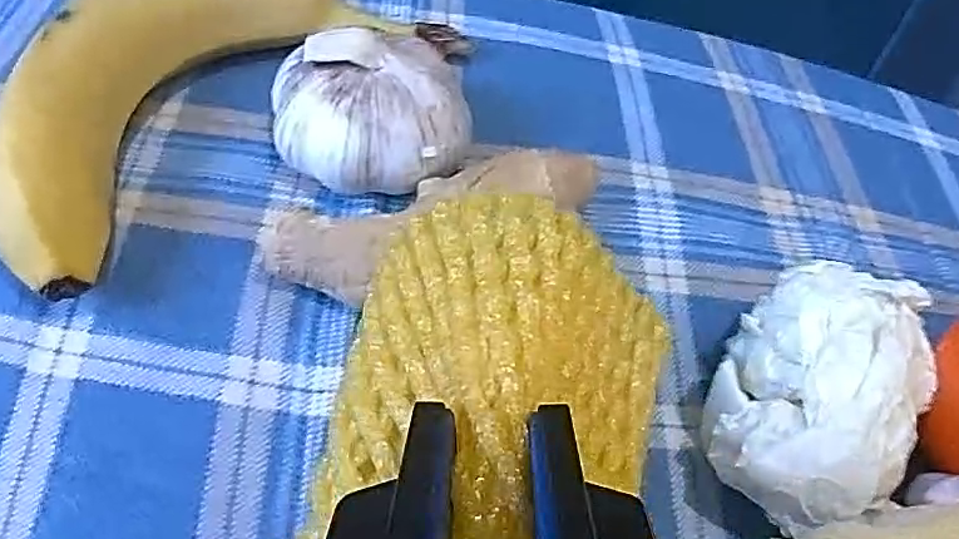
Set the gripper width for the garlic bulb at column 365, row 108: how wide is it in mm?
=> About 52 mm
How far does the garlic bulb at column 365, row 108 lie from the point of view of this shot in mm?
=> About 194 mm
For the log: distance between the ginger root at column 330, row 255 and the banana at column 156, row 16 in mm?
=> About 93 mm
